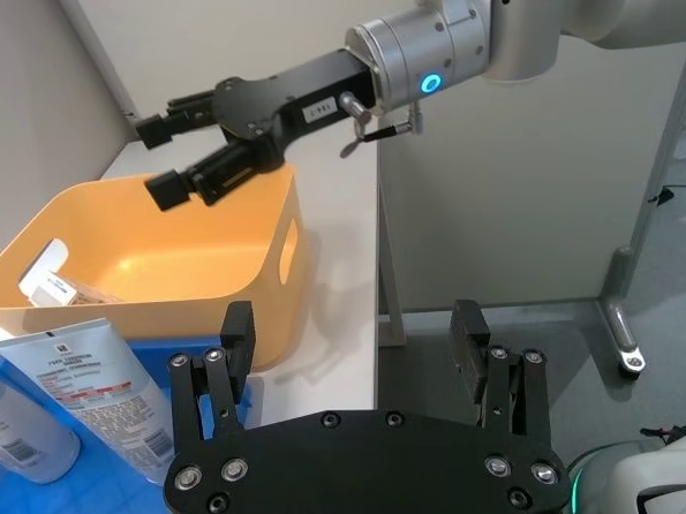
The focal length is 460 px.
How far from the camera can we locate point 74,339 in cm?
27.4

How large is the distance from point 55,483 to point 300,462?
15.82 inches

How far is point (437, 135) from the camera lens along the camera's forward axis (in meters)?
1.016

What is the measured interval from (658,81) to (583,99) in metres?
0.139

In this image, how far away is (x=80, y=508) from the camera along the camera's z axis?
0.370 metres

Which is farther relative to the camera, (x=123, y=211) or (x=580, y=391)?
(x=580, y=391)

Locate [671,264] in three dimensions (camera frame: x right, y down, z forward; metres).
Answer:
(1.182, 0.027, 1.632)

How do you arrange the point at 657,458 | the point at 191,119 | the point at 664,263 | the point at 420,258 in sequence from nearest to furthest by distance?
the point at 191,119, the point at 657,458, the point at 420,258, the point at 664,263

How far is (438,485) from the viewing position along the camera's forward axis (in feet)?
0.341

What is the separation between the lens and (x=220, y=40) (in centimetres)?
83.8

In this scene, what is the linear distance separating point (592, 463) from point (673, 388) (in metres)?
0.486

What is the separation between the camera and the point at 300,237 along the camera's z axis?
523 mm

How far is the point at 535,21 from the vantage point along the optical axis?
282mm

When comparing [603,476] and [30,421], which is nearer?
[30,421]

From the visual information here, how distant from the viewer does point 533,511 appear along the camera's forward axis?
99 millimetres

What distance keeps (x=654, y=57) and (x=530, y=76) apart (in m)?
0.795

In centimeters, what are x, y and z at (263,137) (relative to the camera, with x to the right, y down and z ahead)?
(-4.3, -6.4, 24.4)

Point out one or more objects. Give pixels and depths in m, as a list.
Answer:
- metal stand (624,323): 1.343 m
